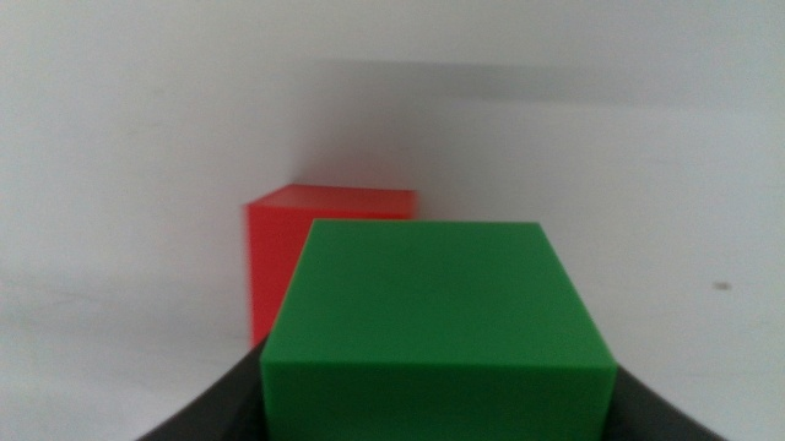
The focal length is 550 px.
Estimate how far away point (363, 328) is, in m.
0.08
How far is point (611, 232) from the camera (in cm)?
20.4
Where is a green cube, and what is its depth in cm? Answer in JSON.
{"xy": [436, 321], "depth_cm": 8.6}
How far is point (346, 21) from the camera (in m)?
0.20
